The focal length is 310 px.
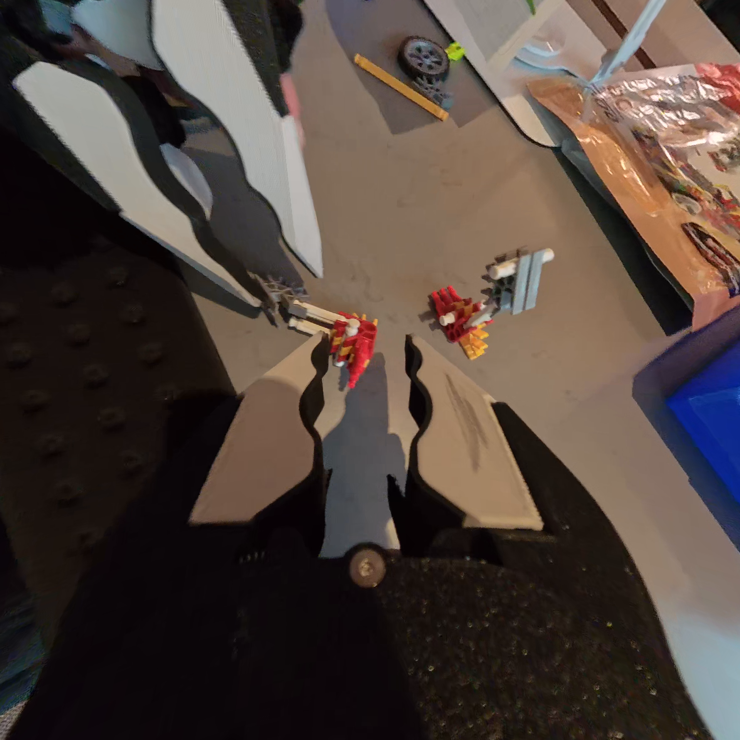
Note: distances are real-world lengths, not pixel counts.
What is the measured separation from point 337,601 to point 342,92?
12.51 inches

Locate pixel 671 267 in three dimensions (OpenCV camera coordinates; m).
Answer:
(0.221, -0.075, 0.227)

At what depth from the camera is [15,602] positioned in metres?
0.196

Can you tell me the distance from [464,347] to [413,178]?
0.136 meters

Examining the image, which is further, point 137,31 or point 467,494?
point 137,31

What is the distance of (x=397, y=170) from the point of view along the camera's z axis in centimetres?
23.3

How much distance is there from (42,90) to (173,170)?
44mm

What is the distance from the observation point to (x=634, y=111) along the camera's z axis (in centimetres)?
29.8

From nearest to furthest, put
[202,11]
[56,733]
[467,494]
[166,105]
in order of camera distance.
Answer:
[56,733] → [467,494] → [202,11] → [166,105]

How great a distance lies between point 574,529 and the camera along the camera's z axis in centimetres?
6.1

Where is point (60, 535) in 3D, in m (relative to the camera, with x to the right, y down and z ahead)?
(-0.125, 0.067, 0.125)

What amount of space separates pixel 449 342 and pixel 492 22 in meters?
0.217

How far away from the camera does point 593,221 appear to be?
0.846ft

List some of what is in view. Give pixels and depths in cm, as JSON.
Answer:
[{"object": "yellow rod", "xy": [400, 86], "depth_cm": 24.8}, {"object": "white sheet", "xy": [520, 79], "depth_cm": 28.2}, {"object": "wheel", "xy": [424, 56], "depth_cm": 26.3}]

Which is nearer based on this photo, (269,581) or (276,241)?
(269,581)

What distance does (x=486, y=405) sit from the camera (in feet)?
0.304

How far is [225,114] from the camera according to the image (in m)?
0.106

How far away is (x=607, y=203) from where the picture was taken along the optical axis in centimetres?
26.7
